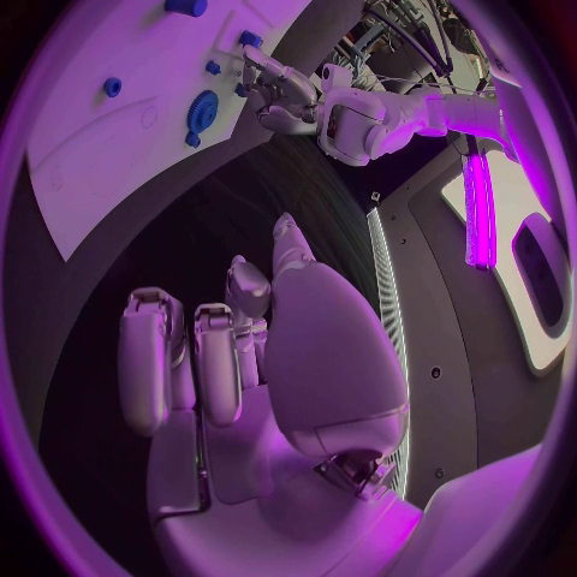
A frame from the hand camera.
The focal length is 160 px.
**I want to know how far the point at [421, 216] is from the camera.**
1.55 m

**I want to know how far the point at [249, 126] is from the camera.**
0.39 m

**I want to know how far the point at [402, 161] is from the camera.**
1.97 m

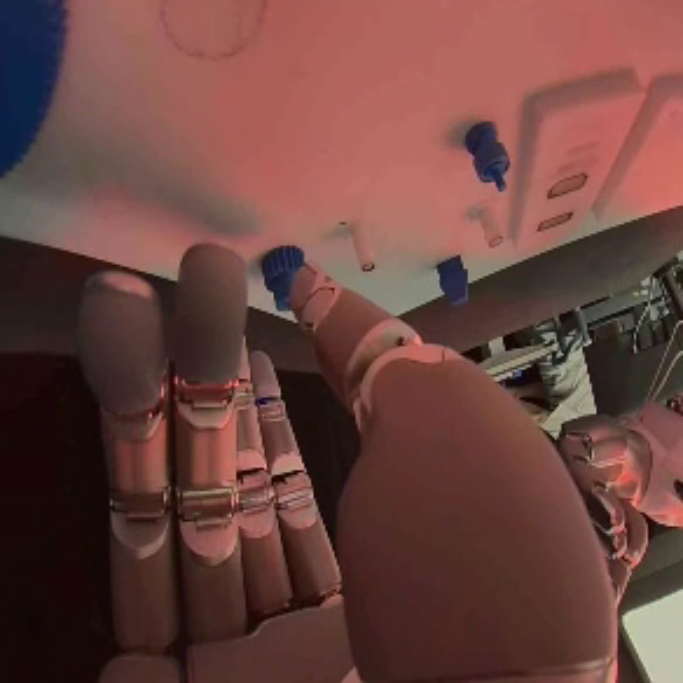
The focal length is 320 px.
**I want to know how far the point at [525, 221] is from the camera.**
0.17 m

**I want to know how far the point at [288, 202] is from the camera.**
0.12 m

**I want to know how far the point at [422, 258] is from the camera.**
0.20 m

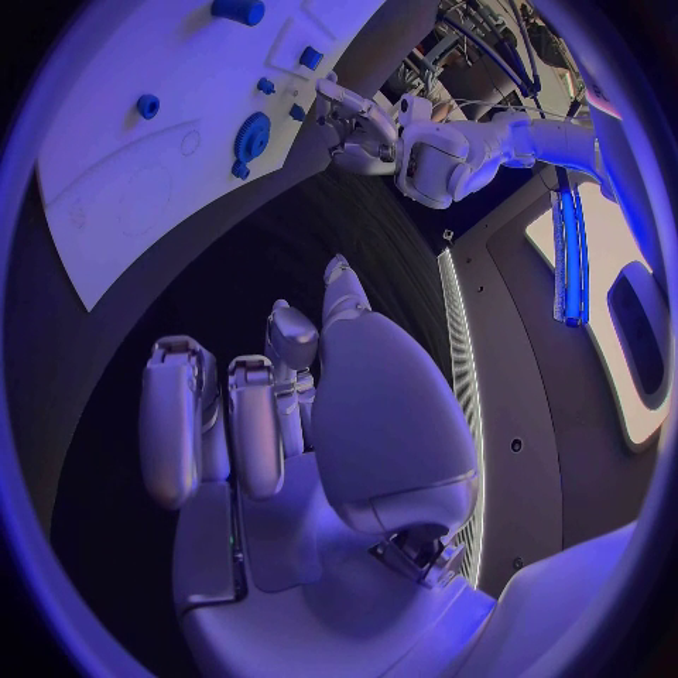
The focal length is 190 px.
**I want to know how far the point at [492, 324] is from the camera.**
1.34 m

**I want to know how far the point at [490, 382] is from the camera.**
1.14 m

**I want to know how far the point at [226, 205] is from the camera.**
0.27 m

